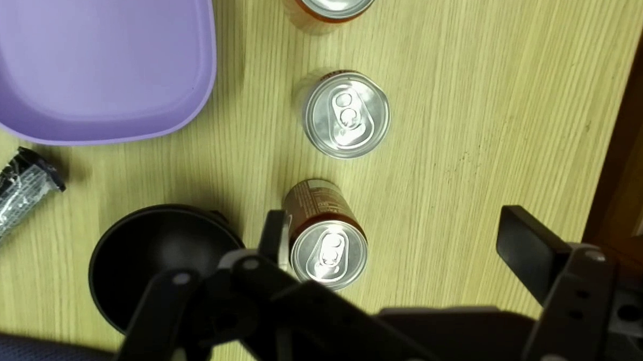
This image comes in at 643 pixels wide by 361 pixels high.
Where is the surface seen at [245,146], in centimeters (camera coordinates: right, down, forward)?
(-6.7, -3.0, 34.5)

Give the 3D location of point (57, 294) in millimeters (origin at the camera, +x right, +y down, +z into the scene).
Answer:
(-242, 105, 359)

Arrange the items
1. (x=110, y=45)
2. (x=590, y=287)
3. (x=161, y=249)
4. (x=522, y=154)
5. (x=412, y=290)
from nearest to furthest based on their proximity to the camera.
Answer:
(x=590, y=287) < (x=110, y=45) < (x=161, y=249) < (x=522, y=154) < (x=412, y=290)

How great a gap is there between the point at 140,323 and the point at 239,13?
284 mm

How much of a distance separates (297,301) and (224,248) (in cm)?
26.2

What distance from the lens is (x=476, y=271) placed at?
0.410 m

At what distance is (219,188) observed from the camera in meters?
0.352

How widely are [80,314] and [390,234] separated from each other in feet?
0.993

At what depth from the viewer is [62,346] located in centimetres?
36.7

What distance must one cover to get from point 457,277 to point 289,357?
353 millimetres

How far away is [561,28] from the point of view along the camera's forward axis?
351 mm

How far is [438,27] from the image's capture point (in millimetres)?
338

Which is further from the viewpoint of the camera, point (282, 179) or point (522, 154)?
point (522, 154)

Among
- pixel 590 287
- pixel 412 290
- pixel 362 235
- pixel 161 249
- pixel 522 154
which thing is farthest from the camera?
pixel 412 290

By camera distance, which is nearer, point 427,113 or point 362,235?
point 362,235

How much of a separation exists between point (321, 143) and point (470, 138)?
18.6 cm

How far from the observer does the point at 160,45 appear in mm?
312

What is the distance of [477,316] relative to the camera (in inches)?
3.63

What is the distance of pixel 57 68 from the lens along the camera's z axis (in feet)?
1.008

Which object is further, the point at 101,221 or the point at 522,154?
the point at 522,154

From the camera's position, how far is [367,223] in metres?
0.380

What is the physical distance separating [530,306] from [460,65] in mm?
274

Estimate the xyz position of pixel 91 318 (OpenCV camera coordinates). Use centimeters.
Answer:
(-21.8, 13.1, 37.0)
